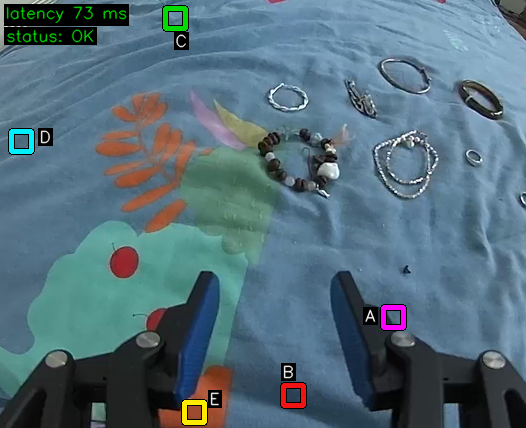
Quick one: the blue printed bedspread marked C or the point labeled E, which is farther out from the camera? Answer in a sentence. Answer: Between the point labeled E and the blue printed bedspread marked C, the greater distance from the camera belongs to the blue printed bedspread marked C.
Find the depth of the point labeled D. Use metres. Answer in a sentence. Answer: The distance between the lens and the point labeled D is 0.257 m.
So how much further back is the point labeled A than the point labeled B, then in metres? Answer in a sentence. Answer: Seen from the camera, the point labeled A lies further off than the point labeled B by about 0.029 m.
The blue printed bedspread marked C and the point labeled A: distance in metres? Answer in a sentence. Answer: The direct distance between the blue printed bedspread marked C and the point labeled A works out to 0.441 m.
